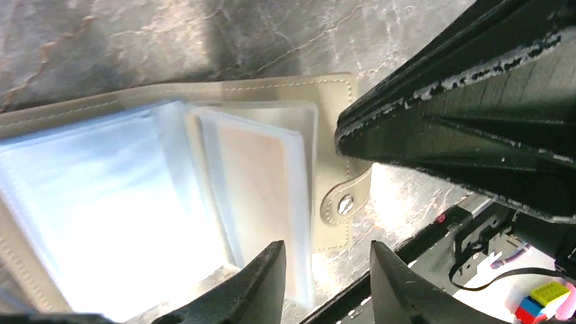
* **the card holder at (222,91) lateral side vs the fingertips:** left
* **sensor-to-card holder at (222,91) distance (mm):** 160
